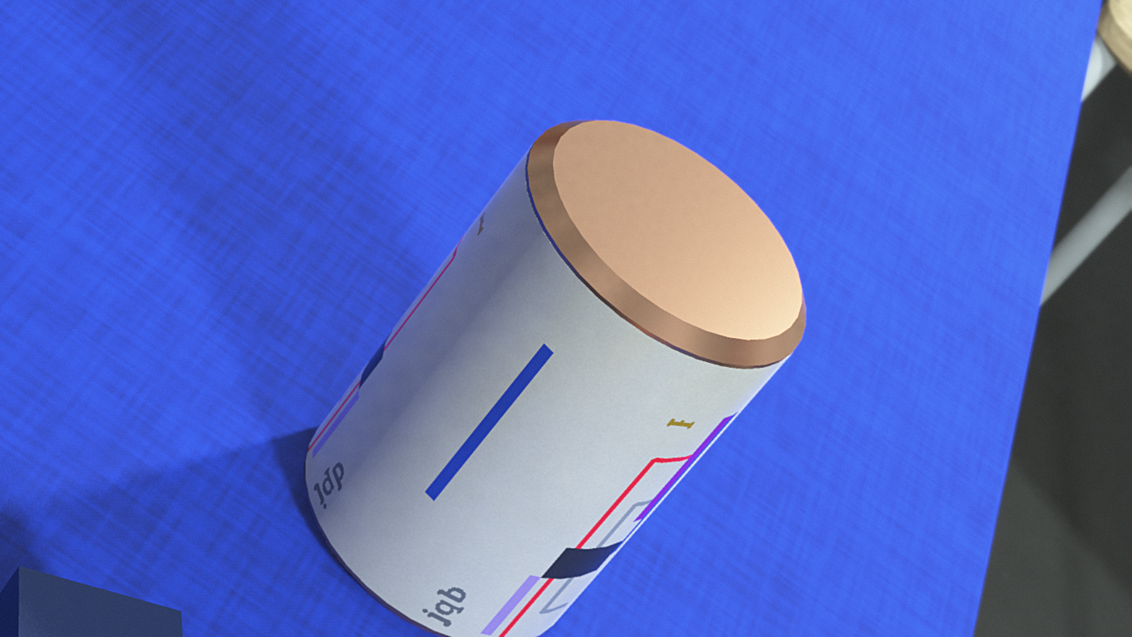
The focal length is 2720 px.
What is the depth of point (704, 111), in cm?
88.6
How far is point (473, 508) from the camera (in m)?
0.61
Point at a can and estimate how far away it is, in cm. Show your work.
Position in the image: (553, 381)
Edges: (389, 610), (720, 171)
Span in the image = √((720 - 389)² + (610 - 171)²) = 550 px
Real span ≈ 12.7 cm
Distance = focal length × real span / span in the image = 2720 × 12.7 / 550 = 62.8 cm
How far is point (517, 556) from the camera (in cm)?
61.5
